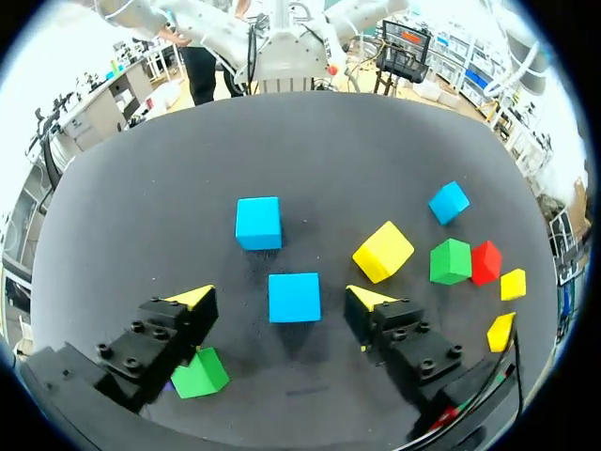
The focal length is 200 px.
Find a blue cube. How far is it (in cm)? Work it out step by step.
Position in the image: (293, 297)
Endpoints: (267, 299), (320, 296)
Size in pixels = sqrt((320 - 267)^2 + (299 - 296)^2) = 53 px
Real size ≈ 3.2 cm
Depth = focal length * real size / size in pixels = 200 * 3.2 / 53 = 12.1 cm
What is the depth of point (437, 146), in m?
0.220
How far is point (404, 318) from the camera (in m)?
0.063
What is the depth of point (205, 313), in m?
0.090
